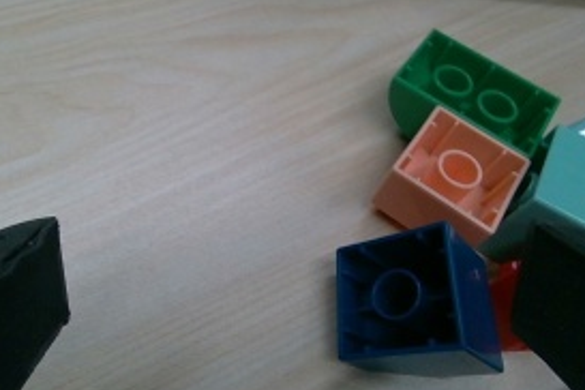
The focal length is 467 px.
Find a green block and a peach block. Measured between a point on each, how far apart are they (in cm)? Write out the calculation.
Green block: pixel (472, 101), depth ≈ 15.9 cm
Peach block: pixel (455, 174), depth ≈ 14.1 cm
Difference across the image ≈ 3.0 cm
Depth difference = 15.9 - 14.1 = 1.8 cm
Distance = √(difference across the image² + depth difference²) = √(3.0² + 1.8²) = 3.5 cm
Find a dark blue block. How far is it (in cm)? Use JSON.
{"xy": [412, 299], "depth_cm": 11.8}
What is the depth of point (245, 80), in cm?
17.3
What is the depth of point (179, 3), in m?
0.189
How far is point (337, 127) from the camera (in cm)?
16.7
